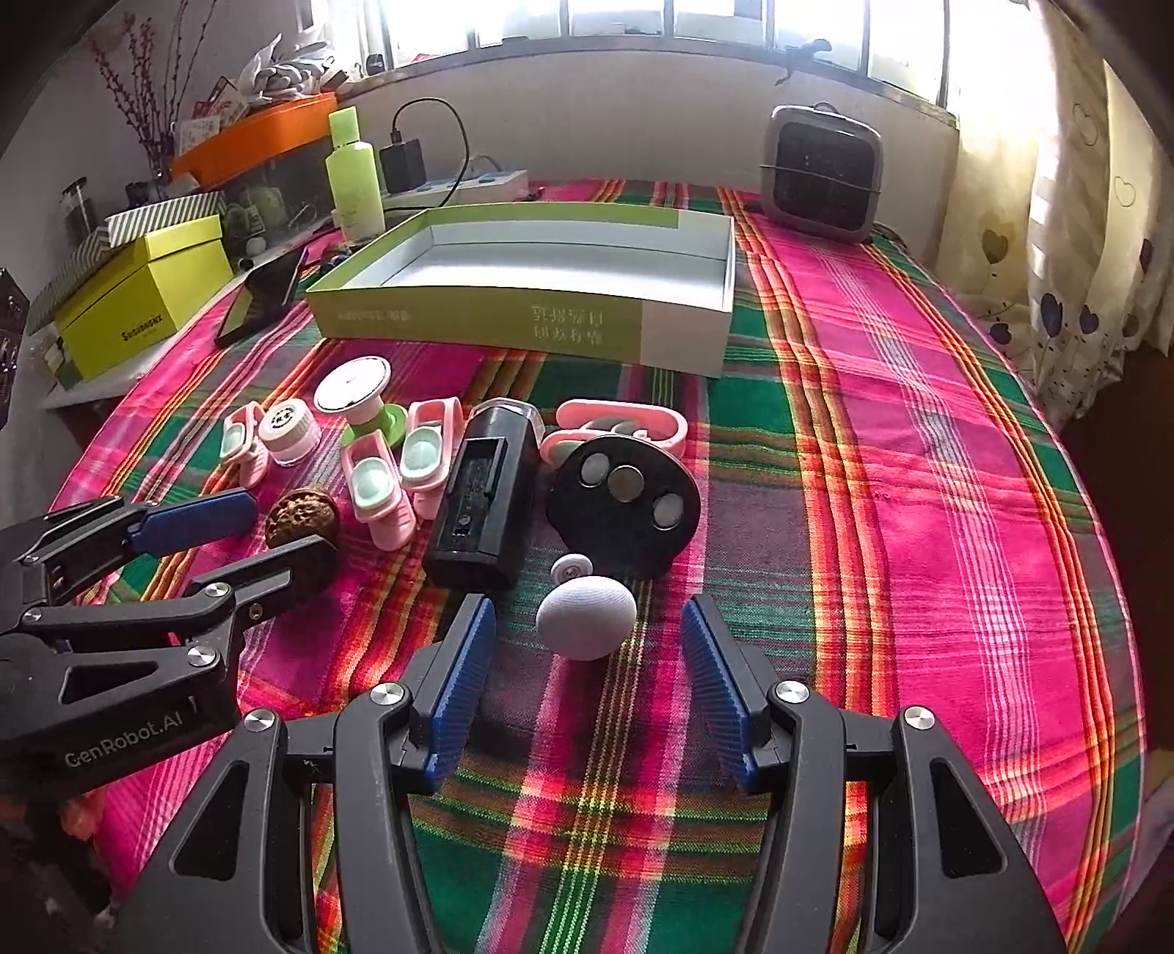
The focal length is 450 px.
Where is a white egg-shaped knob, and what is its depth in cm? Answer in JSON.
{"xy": [585, 615], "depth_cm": 10.7}
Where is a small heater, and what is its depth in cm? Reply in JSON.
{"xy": [822, 173], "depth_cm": 29.6}
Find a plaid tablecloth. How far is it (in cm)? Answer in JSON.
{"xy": [918, 478], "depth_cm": 15.3}
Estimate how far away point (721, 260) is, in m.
0.28
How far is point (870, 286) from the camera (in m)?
0.28
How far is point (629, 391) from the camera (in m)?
0.19
